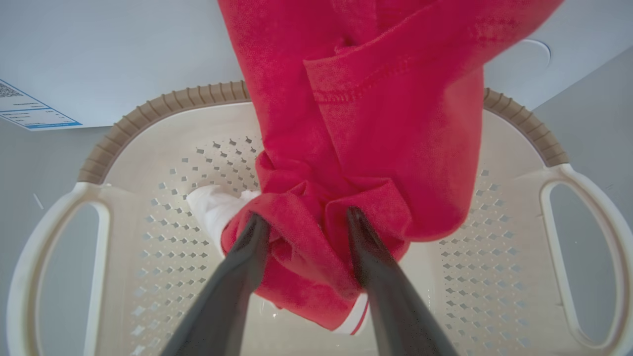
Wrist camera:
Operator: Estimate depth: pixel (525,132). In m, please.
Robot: About 0.136 m
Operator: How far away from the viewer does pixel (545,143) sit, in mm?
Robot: About 131 mm
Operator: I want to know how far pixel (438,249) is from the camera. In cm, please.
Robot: About 20.6 cm
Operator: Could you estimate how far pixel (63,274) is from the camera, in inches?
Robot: About 8.9 in
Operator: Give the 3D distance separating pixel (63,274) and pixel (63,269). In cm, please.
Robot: About 0.5 cm
